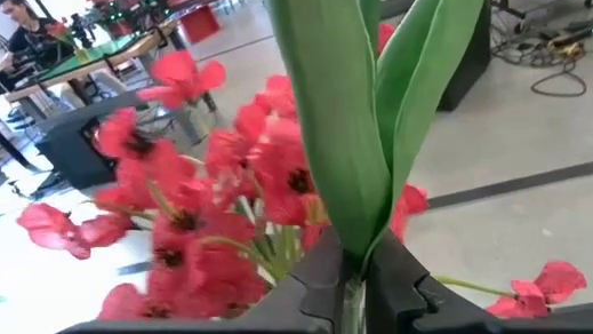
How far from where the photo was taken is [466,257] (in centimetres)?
143.5

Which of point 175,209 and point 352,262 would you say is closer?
point 352,262

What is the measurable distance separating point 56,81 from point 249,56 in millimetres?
2023

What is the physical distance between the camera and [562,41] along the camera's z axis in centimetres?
241.3

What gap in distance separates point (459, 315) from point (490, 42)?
2952 mm

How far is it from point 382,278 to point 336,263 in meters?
0.012

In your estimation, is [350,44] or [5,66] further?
[5,66]

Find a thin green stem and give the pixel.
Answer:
(352, 311)

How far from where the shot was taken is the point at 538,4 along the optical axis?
9.095 ft

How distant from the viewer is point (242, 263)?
0.143 metres

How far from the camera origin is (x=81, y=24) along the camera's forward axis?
3.199 m

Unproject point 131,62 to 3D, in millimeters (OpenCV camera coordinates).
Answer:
(-1210, -769, 2797)

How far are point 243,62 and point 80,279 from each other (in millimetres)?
2828

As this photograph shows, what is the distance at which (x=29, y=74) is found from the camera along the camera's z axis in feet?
10.610

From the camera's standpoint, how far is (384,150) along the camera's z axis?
0.085 m

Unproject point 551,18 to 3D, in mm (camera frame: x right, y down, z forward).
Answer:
(1910, -1110, 2698)

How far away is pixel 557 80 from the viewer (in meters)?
2.130

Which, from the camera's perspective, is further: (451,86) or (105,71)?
(105,71)
